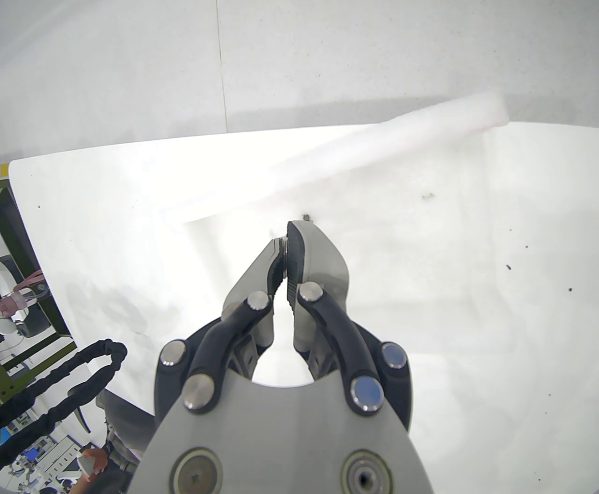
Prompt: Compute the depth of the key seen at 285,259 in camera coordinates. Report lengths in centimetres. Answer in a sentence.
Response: The depth is 12 centimetres.

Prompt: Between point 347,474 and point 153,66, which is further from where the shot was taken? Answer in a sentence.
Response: I'd go with point 153,66.

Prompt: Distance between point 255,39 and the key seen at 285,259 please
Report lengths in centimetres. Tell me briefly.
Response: About 86 centimetres, straight-line.

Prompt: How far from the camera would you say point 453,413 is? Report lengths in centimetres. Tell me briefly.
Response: 22 centimetres from the camera.

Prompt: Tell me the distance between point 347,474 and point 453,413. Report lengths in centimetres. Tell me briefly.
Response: Straight line: 28 centimetres.

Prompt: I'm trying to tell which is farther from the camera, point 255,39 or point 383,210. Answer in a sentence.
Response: The farther one is point 255,39.

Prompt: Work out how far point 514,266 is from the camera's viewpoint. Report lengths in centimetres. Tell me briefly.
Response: 16 centimetres or so.

